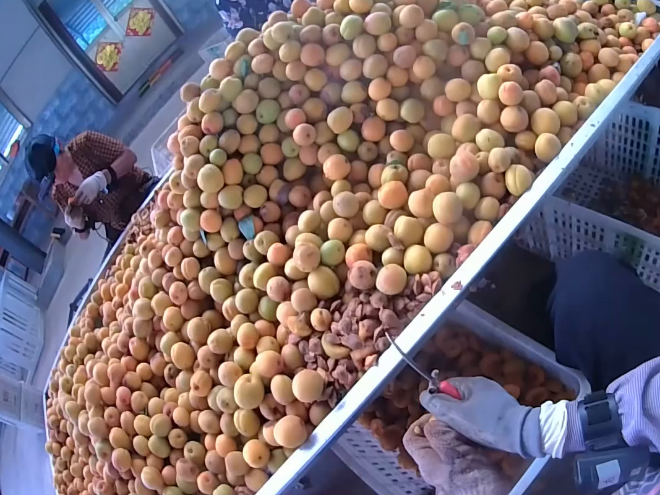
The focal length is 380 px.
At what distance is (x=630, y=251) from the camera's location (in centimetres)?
55.8

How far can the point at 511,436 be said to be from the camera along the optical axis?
0.948ft

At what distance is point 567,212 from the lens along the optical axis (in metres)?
0.63

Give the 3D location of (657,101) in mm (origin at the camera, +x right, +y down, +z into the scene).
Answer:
(741, -370, 601)

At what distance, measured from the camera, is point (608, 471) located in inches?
8.38

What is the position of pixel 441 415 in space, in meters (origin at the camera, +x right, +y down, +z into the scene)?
(0.102, 0.167, 0.340)

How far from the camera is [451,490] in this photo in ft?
1.02

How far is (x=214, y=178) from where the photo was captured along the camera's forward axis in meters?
0.64

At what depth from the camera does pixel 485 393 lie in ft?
1.13

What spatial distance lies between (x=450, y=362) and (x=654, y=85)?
0.84 m

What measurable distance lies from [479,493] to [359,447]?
42.9cm

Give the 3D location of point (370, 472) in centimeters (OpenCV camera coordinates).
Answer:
(4.5, 39.6, 59.1)

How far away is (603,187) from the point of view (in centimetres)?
83.6

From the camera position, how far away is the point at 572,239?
68.0 cm
